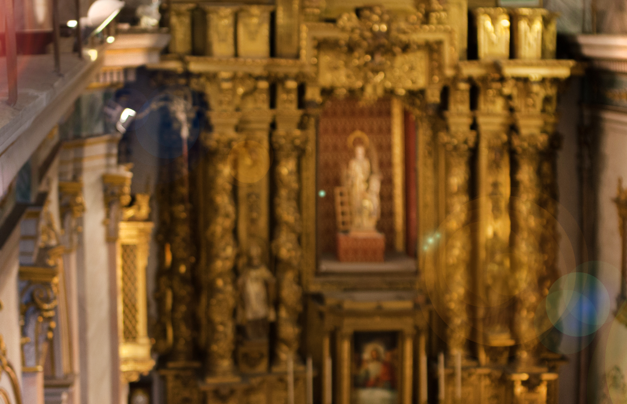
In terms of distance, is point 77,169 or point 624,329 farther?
point 624,329

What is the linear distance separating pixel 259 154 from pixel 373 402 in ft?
12.1

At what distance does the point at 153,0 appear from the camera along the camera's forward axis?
522 inches

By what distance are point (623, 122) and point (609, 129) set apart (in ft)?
1.58

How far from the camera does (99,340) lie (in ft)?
35.5

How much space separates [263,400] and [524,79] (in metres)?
5.53

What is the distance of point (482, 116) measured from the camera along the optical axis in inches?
537

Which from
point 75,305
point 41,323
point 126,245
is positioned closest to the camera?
point 41,323

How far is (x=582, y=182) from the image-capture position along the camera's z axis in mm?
14505

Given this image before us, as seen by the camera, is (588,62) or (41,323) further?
(588,62)

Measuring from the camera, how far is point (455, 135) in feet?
44.9

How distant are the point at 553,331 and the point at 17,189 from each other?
32.0 feet

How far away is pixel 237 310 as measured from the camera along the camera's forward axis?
43.9 ft

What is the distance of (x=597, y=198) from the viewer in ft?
46.9

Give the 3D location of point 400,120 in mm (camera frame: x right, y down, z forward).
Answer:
(1287, -1200, 14782)

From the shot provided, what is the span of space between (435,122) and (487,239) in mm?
1840

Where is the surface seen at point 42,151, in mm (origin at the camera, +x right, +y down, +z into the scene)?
(-1928, -363, 7195)

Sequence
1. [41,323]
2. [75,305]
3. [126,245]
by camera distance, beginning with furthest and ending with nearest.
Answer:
[126,245] > [75,305] > [41,323]

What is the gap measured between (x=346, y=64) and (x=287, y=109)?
997 millimetres

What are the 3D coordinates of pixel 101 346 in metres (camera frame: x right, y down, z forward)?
(-2.28, 1.55, 10.88)

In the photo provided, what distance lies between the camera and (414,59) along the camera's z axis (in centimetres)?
1359

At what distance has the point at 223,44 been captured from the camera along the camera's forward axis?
12963 mm

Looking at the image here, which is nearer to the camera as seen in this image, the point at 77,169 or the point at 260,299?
the point at 77,169
